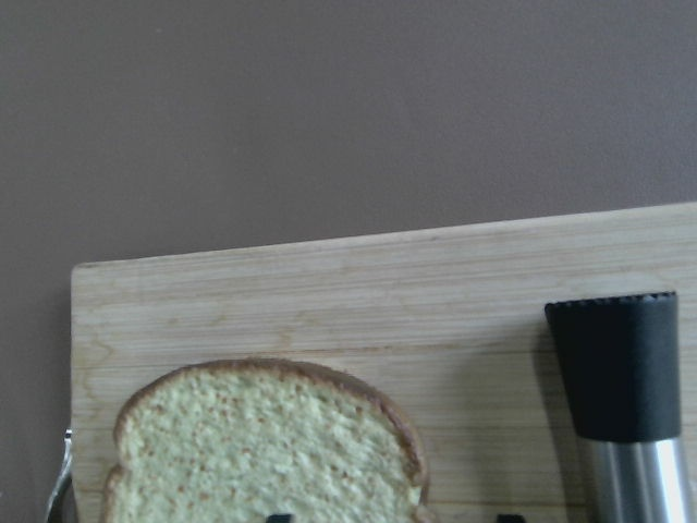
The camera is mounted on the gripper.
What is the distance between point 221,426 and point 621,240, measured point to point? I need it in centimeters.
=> My estimate is 13.5 cm.
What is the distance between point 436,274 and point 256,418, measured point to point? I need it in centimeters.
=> My estimate is 7.3 cm.
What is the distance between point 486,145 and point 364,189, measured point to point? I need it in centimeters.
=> My estimate is 4.7 cm.
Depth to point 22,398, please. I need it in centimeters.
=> The camera is 22.0 cm from point 22,398.
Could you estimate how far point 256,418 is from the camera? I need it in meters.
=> Depth: 0.154 m.
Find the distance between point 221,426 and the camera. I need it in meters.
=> Depth: 0.156 m.
